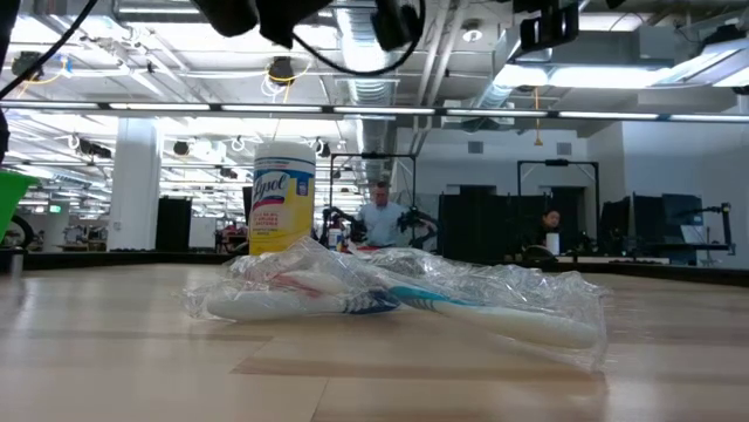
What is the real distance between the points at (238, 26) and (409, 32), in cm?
18.2
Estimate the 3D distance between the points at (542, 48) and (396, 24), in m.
0.169
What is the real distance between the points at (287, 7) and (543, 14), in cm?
25.1
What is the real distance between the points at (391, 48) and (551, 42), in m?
0.165
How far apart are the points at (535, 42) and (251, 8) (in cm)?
29.1
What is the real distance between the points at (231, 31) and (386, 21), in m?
0.183
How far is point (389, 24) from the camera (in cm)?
31.6
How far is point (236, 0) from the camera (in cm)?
36.5
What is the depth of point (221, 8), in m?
0.363
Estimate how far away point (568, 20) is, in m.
0.355
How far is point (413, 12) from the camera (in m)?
0.356
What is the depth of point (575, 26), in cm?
35.4
